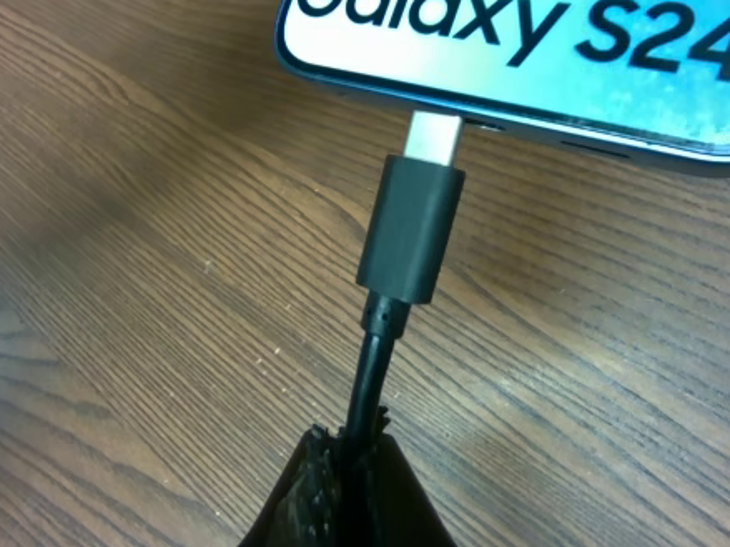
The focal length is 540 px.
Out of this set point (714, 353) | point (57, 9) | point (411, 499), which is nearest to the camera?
point (411, 499)

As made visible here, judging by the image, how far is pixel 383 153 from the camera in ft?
0.947

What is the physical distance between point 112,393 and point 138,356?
0.078ft

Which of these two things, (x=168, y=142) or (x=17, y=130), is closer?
(x=168, y=142)

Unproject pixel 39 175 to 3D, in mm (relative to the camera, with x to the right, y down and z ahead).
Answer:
(-217, -66, 355)

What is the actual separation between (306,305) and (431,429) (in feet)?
0.283

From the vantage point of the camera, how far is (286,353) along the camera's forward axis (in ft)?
0.886

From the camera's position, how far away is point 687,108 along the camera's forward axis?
6.5cm

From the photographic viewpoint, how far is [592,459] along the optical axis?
22.1 centimetres

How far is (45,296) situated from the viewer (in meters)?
0.323

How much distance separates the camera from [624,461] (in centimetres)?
21.7

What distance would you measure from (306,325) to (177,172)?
0.432ft

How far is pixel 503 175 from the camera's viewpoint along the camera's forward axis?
267mm

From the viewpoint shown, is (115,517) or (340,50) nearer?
(340,50)

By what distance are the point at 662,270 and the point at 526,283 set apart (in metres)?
0.057

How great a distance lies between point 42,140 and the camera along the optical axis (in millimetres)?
364

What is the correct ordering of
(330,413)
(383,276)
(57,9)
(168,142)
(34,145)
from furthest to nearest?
1. (57,9)
2. (34,145)
3. (168,142)
4. (330,413)
5. (383,276)

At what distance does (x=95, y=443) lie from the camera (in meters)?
0.285

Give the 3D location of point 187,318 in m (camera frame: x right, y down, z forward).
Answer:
(-0.096, 0.024, 0.291)

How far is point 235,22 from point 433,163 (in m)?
0.316

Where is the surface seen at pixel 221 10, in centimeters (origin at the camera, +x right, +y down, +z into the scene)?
(-9.5, -17.5, 35.4)

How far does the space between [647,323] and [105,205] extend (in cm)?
30.5

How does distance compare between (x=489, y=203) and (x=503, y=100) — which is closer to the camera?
(x=503, y=100)
